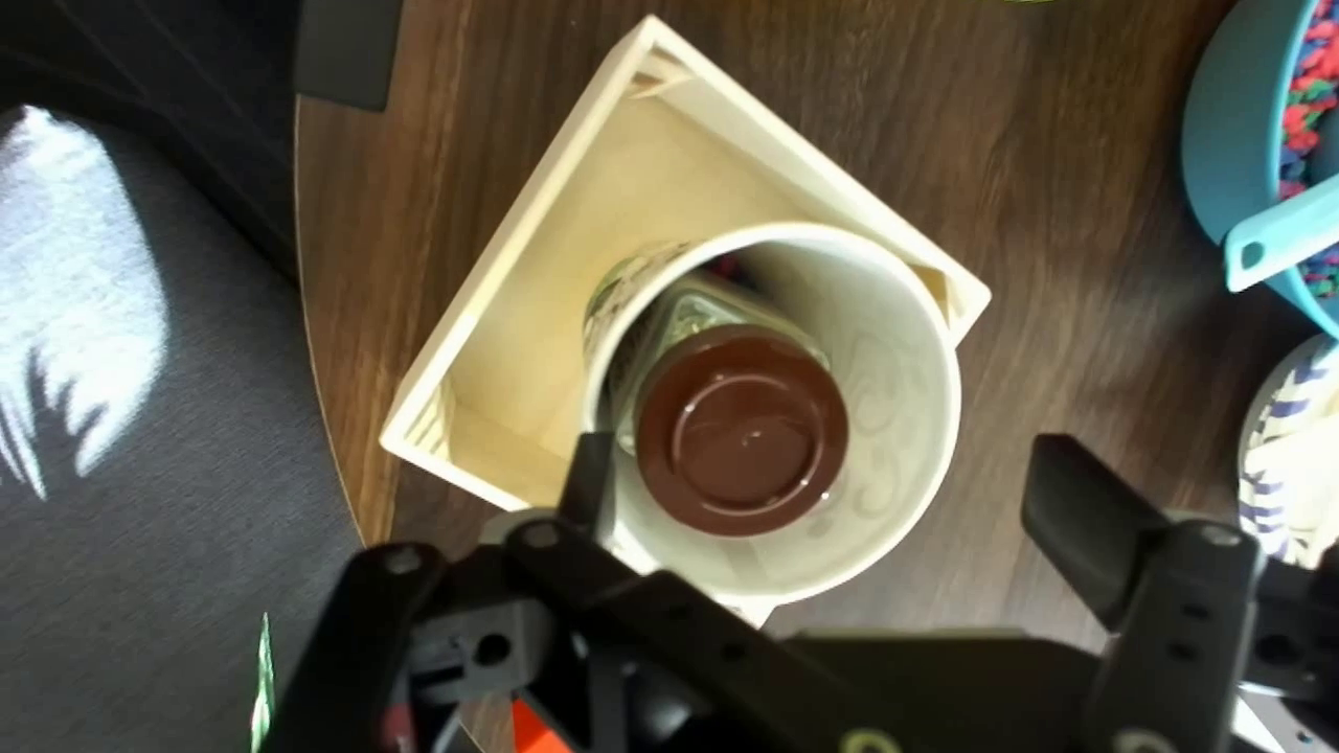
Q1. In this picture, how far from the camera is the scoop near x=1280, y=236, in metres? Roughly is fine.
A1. About 0.24 metres.

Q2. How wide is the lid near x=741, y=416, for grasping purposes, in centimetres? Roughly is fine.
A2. About 4 centimetres.

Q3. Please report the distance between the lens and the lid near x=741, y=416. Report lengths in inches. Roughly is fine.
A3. About 6 inches.

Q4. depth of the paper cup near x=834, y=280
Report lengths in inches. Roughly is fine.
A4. About 8 inches.

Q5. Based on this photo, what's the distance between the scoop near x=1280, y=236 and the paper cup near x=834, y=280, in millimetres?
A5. About 157 millimetres.

